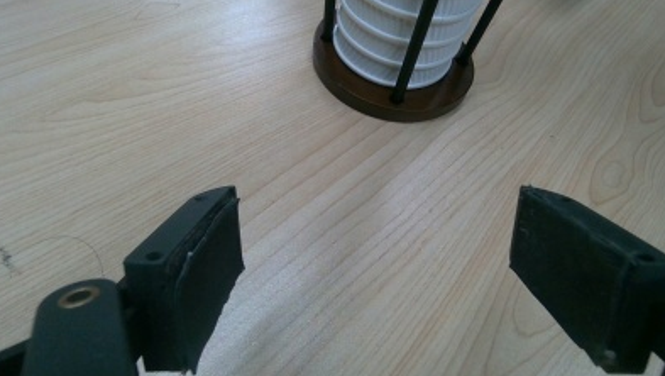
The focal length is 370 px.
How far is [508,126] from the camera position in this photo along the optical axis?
233 mm

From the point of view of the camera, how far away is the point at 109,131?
191 millimetres

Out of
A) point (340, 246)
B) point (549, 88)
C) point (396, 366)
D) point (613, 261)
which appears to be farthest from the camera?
point (549, 88)

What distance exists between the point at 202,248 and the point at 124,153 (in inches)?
5.46

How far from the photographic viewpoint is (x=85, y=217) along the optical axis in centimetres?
16.5

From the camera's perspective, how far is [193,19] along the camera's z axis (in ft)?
0.805

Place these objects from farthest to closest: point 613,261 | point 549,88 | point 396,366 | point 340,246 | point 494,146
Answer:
point 549,88, point 494,146, point 340,246, point 396,366, point 613,261

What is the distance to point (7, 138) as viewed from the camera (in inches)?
7.11

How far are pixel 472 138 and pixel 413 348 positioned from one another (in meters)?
0.131

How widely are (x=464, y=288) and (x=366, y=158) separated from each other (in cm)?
8.4

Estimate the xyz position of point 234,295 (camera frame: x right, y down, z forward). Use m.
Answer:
(-0.042, 0.046, 0.156)

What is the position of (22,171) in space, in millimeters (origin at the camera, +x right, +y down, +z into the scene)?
(-145, -8, 173)

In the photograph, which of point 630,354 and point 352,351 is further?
point 352,351

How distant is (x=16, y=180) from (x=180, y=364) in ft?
0.524

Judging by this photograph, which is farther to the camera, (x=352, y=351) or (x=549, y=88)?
(x=549, y=88)

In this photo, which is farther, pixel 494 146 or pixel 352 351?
pixel 494 146

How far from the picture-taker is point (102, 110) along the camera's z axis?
7.75 inches

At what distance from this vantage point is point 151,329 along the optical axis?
2.59 inches

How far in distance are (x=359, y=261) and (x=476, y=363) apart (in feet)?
0.214

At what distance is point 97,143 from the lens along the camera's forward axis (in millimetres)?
186

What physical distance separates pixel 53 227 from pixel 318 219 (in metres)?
0.117

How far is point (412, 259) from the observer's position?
0.576 ft

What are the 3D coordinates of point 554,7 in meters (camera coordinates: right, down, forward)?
(0.198, -0.161, 0.321)
